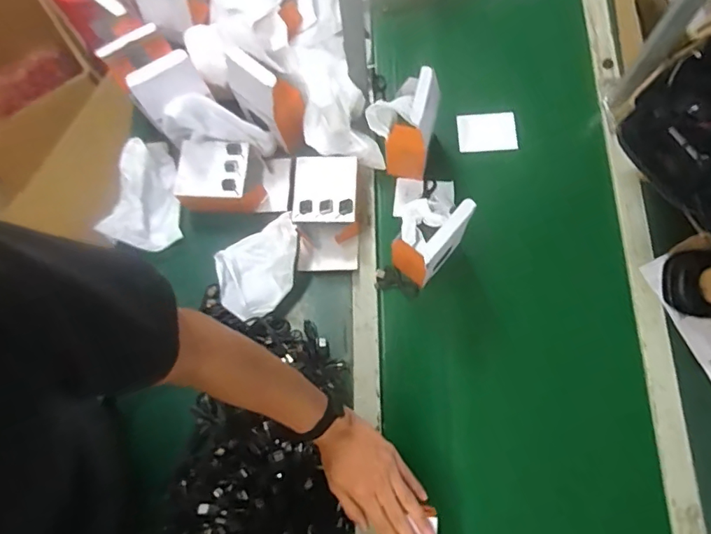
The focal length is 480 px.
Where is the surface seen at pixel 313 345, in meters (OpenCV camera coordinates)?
(-0.062, 0.116, 0.710)

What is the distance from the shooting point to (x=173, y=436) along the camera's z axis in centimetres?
69.4

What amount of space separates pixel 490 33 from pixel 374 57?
24.2 cm

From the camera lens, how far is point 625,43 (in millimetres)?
819

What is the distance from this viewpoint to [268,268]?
0.747 metres

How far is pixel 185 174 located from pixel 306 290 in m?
0.262

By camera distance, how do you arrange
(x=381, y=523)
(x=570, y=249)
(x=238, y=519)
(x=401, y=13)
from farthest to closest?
(x=401, y=13)
(x=570, y=249)
(x=238, y=519)
(x=381, y=523)

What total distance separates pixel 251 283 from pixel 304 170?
19.1cm

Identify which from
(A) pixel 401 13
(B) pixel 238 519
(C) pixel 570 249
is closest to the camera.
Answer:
(B) pixel 238 519

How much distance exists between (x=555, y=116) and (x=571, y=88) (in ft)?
0.209

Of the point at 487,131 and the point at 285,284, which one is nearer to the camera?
the point at 285,284

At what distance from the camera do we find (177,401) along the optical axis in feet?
2.316

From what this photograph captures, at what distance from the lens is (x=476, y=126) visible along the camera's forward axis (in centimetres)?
82.0

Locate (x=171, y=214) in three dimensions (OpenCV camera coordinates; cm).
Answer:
(-29.1, -8.3, 77.0)

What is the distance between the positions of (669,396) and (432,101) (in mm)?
549

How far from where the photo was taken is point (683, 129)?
2.028ft

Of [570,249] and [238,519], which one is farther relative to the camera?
[570,249]

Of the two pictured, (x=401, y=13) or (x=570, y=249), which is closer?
(x=570, y=249)

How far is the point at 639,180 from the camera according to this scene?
29.22 inches

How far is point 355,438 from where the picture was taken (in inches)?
23.61

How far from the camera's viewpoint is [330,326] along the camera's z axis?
73.9 centimetres

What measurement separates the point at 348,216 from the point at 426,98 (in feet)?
0.661

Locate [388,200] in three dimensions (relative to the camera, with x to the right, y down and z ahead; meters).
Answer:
(0.056, -0.111, 0.796)
